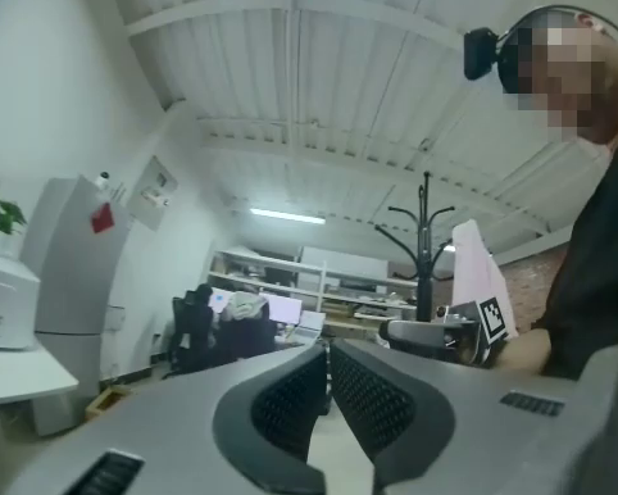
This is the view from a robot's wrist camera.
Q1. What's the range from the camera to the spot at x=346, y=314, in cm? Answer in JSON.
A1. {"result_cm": 284.9}

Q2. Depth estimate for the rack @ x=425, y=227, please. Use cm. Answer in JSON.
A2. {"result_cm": 63.6}

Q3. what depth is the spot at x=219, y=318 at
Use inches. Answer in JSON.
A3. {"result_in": 56.3}

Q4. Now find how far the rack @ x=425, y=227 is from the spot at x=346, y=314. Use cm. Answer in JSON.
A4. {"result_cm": 248.7}

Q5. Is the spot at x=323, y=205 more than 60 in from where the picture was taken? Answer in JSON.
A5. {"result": true}

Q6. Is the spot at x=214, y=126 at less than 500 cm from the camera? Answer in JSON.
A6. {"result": true}

